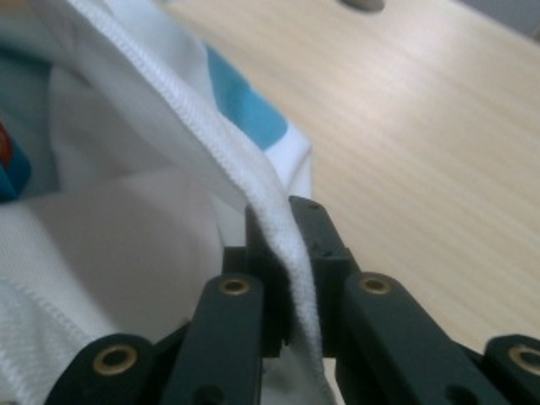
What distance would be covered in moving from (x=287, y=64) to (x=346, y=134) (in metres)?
0.07

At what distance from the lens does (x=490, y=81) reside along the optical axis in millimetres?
317

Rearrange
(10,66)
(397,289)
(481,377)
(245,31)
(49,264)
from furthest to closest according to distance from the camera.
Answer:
(245,31) > (10,66) > (49,264) > (397,289) > (481,377)

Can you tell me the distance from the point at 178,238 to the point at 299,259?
4.34 inches

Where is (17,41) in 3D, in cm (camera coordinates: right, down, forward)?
(-14.7, -9.4, 20.3)

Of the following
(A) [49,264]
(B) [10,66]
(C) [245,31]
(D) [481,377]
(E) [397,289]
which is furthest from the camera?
(C) [245,31]

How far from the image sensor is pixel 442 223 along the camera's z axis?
0.739 ft

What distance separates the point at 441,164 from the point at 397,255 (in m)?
0.08

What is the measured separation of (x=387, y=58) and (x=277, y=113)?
0.13m

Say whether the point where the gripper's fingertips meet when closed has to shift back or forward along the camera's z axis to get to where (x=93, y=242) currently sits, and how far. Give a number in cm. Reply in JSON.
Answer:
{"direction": "forward", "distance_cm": 5.3}

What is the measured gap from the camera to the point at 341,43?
0.967 feet

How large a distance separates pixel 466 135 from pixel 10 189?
287 millimetres

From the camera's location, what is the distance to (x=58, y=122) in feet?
0.63

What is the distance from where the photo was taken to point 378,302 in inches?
2.65

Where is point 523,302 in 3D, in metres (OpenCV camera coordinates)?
(0.140, 0.056, 0.211)

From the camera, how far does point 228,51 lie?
0.26 meters

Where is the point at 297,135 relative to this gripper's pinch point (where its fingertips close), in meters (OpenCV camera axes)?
(0.015, -0.047, 0.113)

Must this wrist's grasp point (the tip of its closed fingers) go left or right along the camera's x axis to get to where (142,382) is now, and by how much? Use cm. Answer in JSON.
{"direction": "left", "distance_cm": 2.0}

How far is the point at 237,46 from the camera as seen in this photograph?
0.26m

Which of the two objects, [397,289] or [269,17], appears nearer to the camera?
[397,289]

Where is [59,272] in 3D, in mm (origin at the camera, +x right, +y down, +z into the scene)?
(-93, 31, 156)

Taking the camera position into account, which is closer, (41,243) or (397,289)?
(397,289)

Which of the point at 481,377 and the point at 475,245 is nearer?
the point at 481,377

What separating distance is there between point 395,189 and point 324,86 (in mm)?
90

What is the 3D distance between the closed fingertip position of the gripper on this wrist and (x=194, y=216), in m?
0.08

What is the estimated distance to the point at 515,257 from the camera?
0.742 ft

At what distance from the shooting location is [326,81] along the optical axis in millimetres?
265
